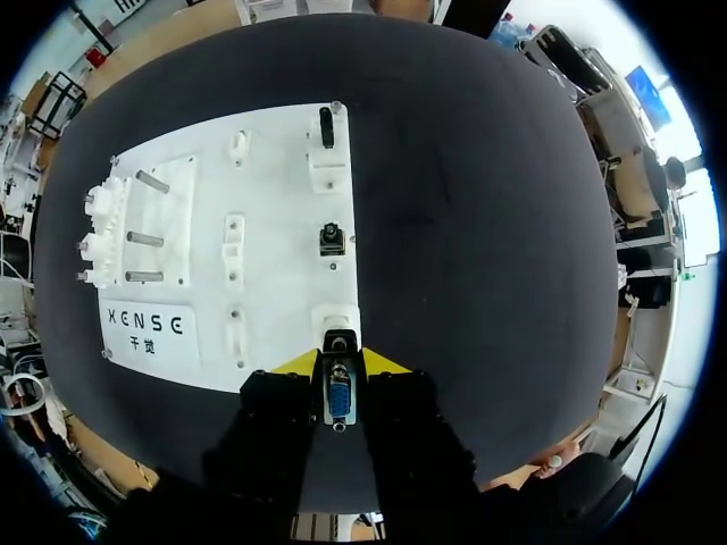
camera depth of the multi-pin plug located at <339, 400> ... 10.7 cm
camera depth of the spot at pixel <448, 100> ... 20.1 cm
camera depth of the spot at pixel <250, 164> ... 17.7 cm
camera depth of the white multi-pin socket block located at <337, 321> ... 14.3 cm
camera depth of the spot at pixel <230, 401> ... 17.1 cm
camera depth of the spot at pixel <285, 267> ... 17.5 cm
